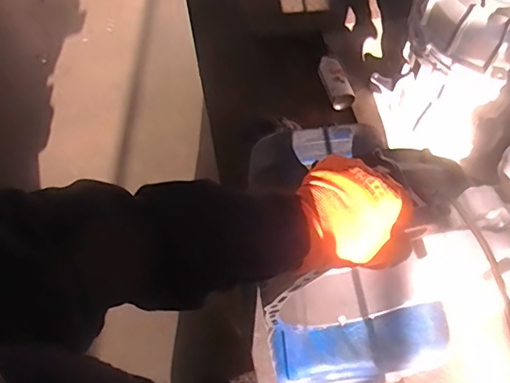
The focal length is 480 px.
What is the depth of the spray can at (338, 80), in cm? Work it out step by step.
Endpoints: (324, 55), (347, 108)
Actual size ~ 15.2 cm
Size in the image = sqrt((347 - 324)**2 + (108 - 55)**2) = 58 px
Depth = focal length * actual size / size in the image = 480 * 15.2 / 58 = 125.8 cm
